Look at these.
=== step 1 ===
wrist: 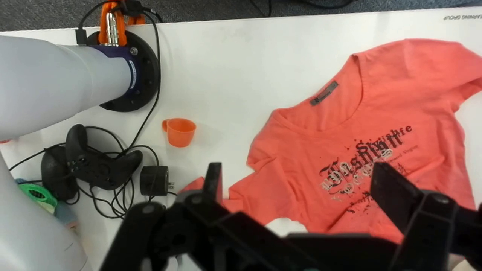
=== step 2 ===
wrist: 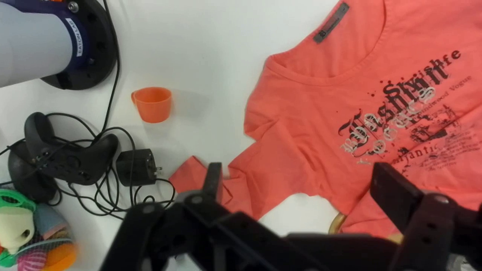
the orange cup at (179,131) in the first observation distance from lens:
524 millimeters
